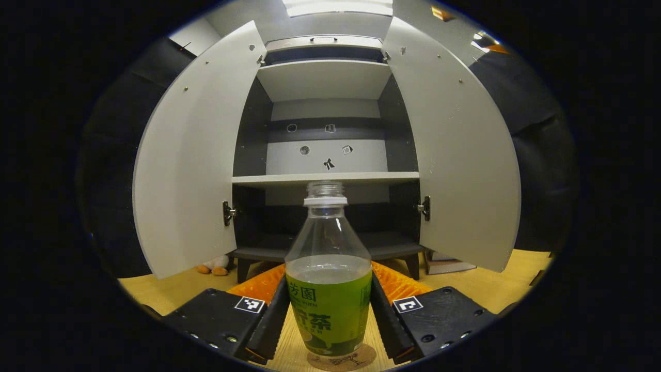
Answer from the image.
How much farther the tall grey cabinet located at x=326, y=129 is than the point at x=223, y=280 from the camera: 0.275 meters.
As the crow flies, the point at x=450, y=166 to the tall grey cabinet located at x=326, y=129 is 0.494 meters.
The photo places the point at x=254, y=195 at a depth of 0.470 meters.
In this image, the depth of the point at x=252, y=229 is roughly 0.434 meters.
